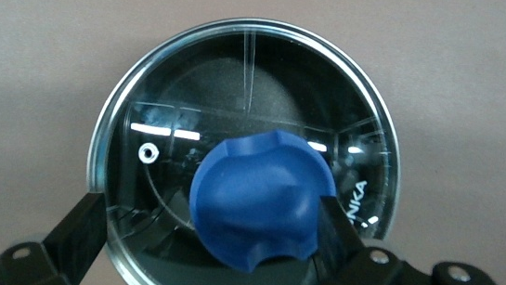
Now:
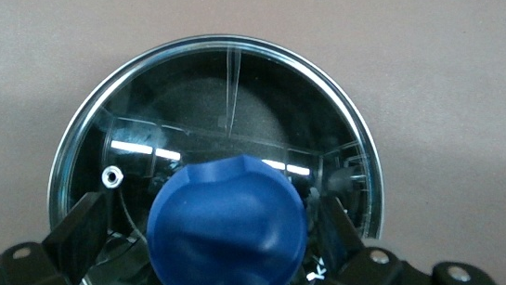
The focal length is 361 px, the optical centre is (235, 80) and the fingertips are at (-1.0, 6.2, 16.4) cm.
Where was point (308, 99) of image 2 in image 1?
[324, 77]
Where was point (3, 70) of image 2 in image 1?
[28, 54]
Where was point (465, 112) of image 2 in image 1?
[473, 85]
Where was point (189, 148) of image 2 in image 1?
[211, 127]
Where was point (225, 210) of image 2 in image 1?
[260, 181]
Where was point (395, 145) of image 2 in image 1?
[407, 118]
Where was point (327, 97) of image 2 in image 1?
[345, 75]
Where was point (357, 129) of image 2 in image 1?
[375, 106]
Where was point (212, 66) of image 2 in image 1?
[229, 46]
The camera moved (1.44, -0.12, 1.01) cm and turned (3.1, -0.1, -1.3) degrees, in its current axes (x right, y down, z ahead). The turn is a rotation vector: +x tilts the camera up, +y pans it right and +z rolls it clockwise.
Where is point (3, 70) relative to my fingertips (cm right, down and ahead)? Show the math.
In image 1: (28, 54)
Lens distortion: small
Without the rotation = (28, 54) rotated by (-3.1, 0.1, 1.3) degrees = (30, 69)
Parallax in x = 30 − 3 = 27 px
Pixels from centre = 30 − 235 = -205 px
Depth = (focal length × move right − pixels from centre × move ahead) ÷ parallax = (361 × 1.44 − (-205) × 1.01) ÷ 27 = (519.84 − (-207.05)) ÷ 27 = 726.89 ÷ 27 = 26.9 cm
Right of the camera ≈ -17.5 cm
Down from the camera ≈ -0.8 cm
Offset = (right, down, depth) − fingertips = (-17.5, -0.8, 26.9) − (-1.0, 6.2, 16.4) = (-16.5, -7.0, 10.5) cm
Between the fingers? no
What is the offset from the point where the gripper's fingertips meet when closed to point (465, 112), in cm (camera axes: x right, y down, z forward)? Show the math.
In image 1: (473, 85)
Lens distortion: small
Without the rotation = (473, 85) rotated by (-3.1, 0.1, 1.3) degrees = (474, 110)
Parallax in x = 474 − 465 = 9 px, too small to triangulate
Estimated depth ≈ 28.4 cm
Right of the camera ≈ 18.3 cm
Down from the camera ≈ 2.6 cm
Offset = (right, down, depth) − fingertips = (18.3, 2.6, 28.4) − (-1.0, 6.2, 16.4) = (19.3, -3.6, 12.0) cm
Between the fingers? no
